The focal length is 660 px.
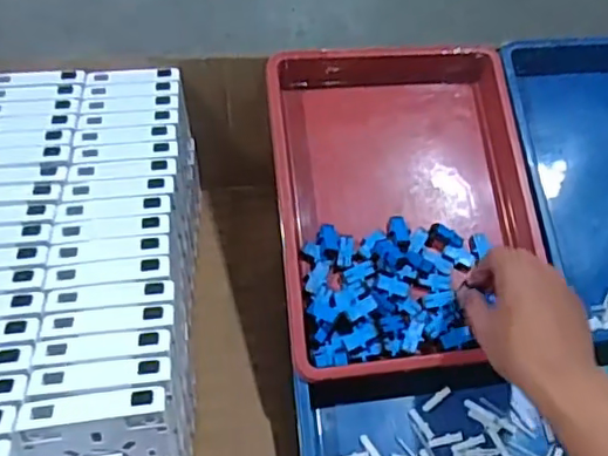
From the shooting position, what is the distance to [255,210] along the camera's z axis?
2.465ft

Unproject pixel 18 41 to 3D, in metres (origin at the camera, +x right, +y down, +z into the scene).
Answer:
(-0.952, -0.624, 2.312)

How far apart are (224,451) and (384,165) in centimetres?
30.3

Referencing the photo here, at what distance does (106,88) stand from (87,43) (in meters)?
1.85

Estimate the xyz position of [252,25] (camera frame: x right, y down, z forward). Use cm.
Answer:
(-19.1, -75.9, 250.4)

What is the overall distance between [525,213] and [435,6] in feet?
7.76

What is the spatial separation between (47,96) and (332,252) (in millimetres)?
294

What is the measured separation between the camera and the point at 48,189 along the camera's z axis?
0.55m

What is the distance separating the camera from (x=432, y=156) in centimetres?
67.3

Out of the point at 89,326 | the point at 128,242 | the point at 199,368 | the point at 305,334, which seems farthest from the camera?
the point at 199,368

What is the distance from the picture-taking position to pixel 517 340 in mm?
462

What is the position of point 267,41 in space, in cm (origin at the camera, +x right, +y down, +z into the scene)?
(-12.9, -67.0, 240.2)

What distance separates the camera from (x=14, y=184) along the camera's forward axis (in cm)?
55.2

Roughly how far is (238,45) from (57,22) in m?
0.64

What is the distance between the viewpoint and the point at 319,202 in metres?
0.64

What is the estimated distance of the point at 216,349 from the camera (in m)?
0.65

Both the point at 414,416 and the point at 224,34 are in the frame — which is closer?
the point at 414,416

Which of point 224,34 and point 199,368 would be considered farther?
point 224,34

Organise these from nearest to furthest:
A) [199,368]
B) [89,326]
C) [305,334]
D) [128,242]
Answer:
[89,326] < [128,242] < [305,334] < [199,368]

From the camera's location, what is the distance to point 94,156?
0.58 metres

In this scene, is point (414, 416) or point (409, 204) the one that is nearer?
point (414, 416)

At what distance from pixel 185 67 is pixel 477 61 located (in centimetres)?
29.4

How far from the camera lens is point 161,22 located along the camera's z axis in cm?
246.1
